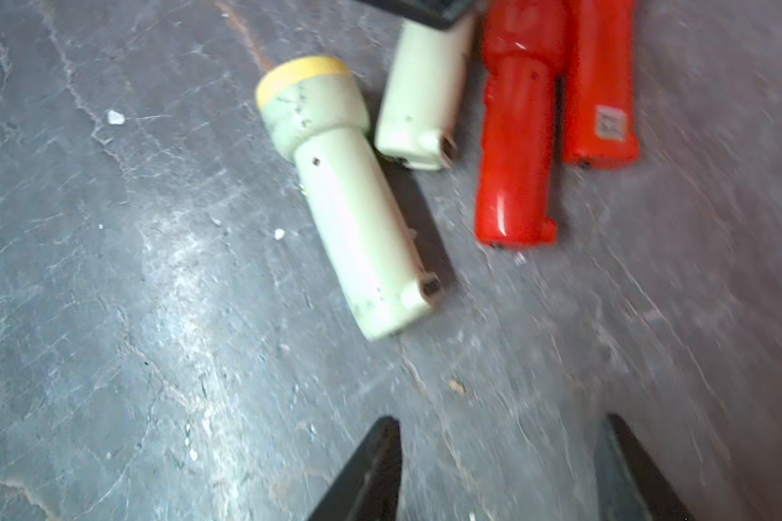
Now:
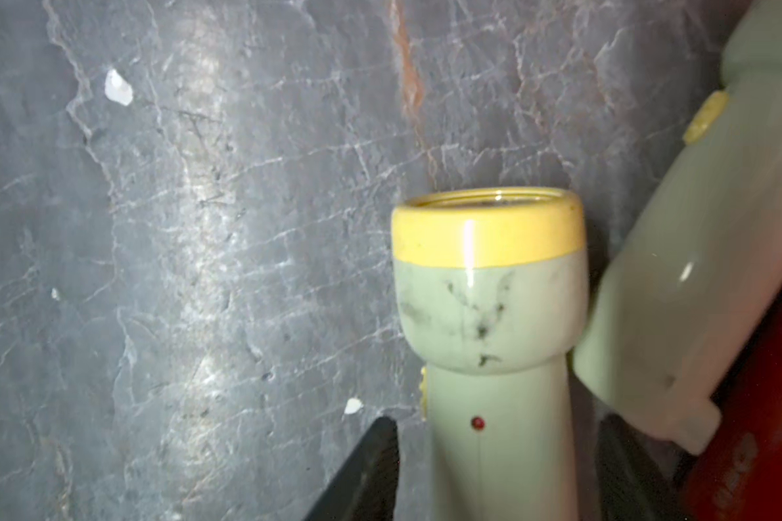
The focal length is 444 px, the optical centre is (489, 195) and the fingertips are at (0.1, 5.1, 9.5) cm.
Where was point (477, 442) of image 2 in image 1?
[319, 171]
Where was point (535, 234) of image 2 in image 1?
[310, 66]
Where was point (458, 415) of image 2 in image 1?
[306, 162]
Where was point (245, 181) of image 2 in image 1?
[191, 139]
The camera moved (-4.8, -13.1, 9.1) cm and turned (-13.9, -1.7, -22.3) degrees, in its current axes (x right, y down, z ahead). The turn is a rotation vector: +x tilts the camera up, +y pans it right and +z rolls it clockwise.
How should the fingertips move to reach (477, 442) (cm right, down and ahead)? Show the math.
In image 1: (319, 171)
Lens distortion: small
With the camera's turn undone = (319, 171) rotated by (13.9, 1.7, 22.3) degrees = (368, -2)
Shift in y = -2 - 442 = -444 px
Pixels from centre = -2 - 195 = -197 px
Depth = (focal length · move down - pixels from centre · move ahead) / shift = (444 · (-13.1) - (-197) · 9.1) / (-444) = (-5816.4 - (-1792.7)) / (-444) = -4023.7 / (-444) = 9.1 cm
Right of the camera ≈ -0.3 cm
Down from the camera ≈ 4.7 cm
Offset = (right, down, depth) - fingertips = (-0.3, 4.7, 9.1) - (0.1, 5.1, 9.5) = (-0.4, -0.4, -0.4) cm
Between the fingers? yes
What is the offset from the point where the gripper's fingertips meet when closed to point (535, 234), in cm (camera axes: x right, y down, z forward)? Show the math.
In image 1: (310, 66)
Lens distortion: small
With the camera's turn undone = (310, 66) rotated by (13.9, 1.7, 22.3) degrees = (395, -124)
Shift in y = -124 - 234 = -358 px
Pixels from centre = -124 - 195 = -319 px
Depth = (focal length · move down - pixels from centre · move ahead) / shift = (444 · (-13.1) - (-319) · 9.1) / (-358) = (-5816.4 - (-2902.9)) / (-358) = -2913.5 / (-358) = 8.1 cm
Right of the camera = (x - centre x) · depth / focal length = (535 - 489) · 8.1 / 444 = 0.8 cm
Down from the camera = (y - centre y) · depth / focal length = (234 - 195) · 8.1 / 444 = 0.7 cm
Offset = (right, down, depth) - fingertips = (0.8, 0.7, 8.1) - (0.1, 5.1, 9.5) = (0.7, -4.4, -1.4) cm
Between the fingers? no
